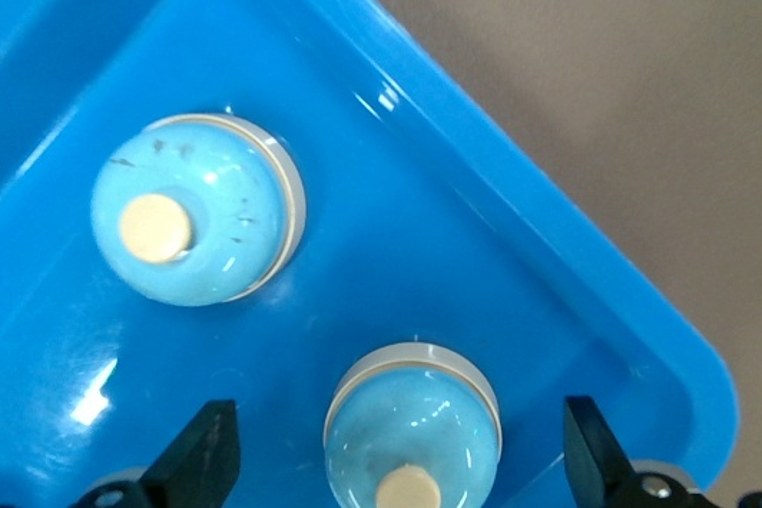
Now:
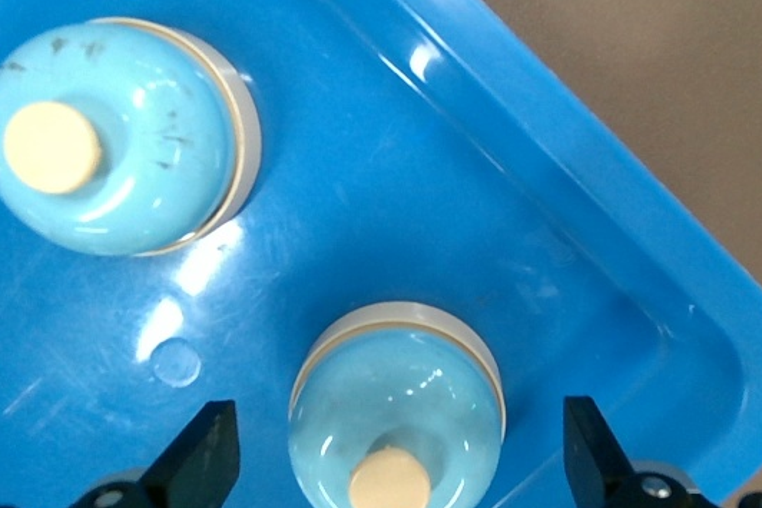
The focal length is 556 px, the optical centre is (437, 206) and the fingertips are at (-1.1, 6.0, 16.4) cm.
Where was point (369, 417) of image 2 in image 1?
[392, 440]
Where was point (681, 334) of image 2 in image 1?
[644, 373]
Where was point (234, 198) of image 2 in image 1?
[286, 257]
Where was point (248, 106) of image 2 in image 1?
[297, 183]
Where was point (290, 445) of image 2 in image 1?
[325, 461]
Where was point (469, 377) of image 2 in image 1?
[471, 407]
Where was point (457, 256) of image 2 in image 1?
[464, 306]
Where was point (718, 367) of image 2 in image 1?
[674, 399]
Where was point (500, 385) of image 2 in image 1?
[498, 414]
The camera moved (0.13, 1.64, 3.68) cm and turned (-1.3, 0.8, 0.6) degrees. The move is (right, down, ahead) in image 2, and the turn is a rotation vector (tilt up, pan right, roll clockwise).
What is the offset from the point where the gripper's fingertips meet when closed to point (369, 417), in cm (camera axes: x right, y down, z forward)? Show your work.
Same point in image 1: (392, 440)
Lens distortion: small
Corrected for the turn = (392, 440) rotated by (1.3, -0.8, -0.6) degrees = (387, 426)
Shift in x = 387 - 369 = 18 px
Pixels from centre = 387 - 437 = -50 px
Depth = (focal length * move right - pixels from centre * move ahead) / shift = (556 * 0.13 - (-50) * 3.68) / 18 = (72.28 - (-184)) / 18 = 256.28 / 18 = 14.2 cm
Right of the camera = (x - centre x) * depth / focal length = (369 - 437) * 14.2 / 556 = -1.7 cm
Down from the camera = (y - centre y) * depth / focal length = (417 - 206) * 14.2 / 556 = 5.4 cm
From the fingertips = (right, down, depth) - fingertips = (-1.7, 5.4, 14.2) - (-1.1, 6.0, 16.4) = (-0.6, -0.6, -2.2) cm
Would the fingertips close on that exact spot? yes
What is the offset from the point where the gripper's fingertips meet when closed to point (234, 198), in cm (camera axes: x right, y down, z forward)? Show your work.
Same point in image 1: (286, 257)
Lens distortion: small
Corrected for the turn = (286, 257) rotated by (1.3, -0.8, -0.6) degrees = (278, 246)
Shift in y = 246 - 198 = 48 px
Pixels from centre = 246 - 206 = 40 px
Depth = (focal length * move down - pixels from centre * move ahead) / shift = (556 * 1.64 - 40 * 3.68) / 48 = (911.84 - 147.2) / 48 = 764.64 / 48 = 15.9 cm
Right of the camera = (x - centre x) * depth / focal length = (234 - 437) * 15.9 / 556 = -5.8 cm
Down from the camera = (y - centre y) * depth / focal length = (198 - 206) * 15.9 / 556 = -0.2 cm
From the fingertips = (right, down, depth) - fingertips = (-5.8, -0.2, 15.9) - (-1.1, 6.0, 16.4) = (-4.7, -6.2, -0.5) cm
Would the fingertips close on that exact spot? no
